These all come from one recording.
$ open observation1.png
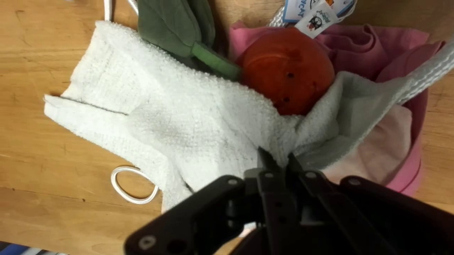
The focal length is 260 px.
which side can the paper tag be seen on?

right

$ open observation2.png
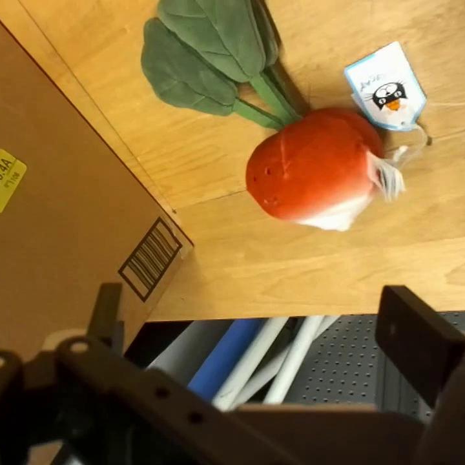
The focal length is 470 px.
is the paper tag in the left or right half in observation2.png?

right

